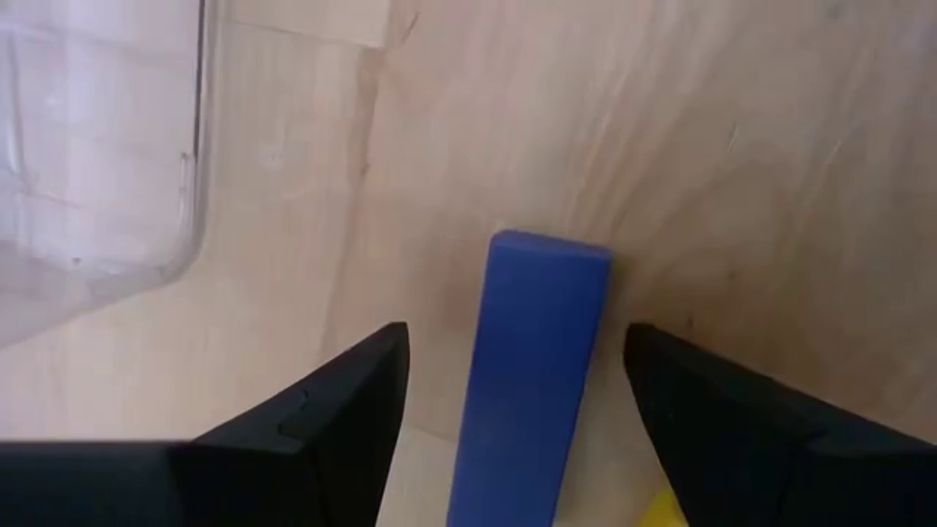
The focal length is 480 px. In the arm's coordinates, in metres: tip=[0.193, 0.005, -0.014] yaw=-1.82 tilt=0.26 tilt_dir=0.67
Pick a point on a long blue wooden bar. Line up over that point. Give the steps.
Long blue wooden bar: at (530, 372)
Where the gripper would land: (516, 350)
Offset right in the picture ≈ 0.004 m
Offset up in the picture ≈ 0.000 m
Picture right, in the arm's axes = (cos(yaw), sin(yaw)) = (cos(-1.82), sin(-1.82)) = (-0.247, -0.969)
Picture up, in the arm's axes = (-sin(yaw), cos(yaw)) = (0.969, -0.247)
Move = offset right · picture right + offset up · picture up = 0.004 · (-0.247, -0.969) + 0.000 · (0.969, -0.247) = (-0.001, -0.004) m
Target = tip + move = (0.193, 0.005) + (-0.001, -0.004) = (0.192, 0.001) m
Length of the move = √((-0.001)² + (-0.004)²) = 0.004 m
Already lined up (within 0.02 m)? 0.004 < 0.02, so yes
